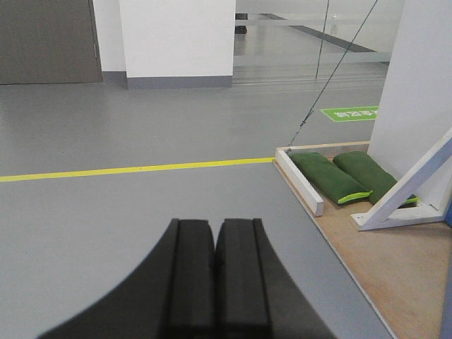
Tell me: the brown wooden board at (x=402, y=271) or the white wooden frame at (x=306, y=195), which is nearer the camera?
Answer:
the brown wooden board
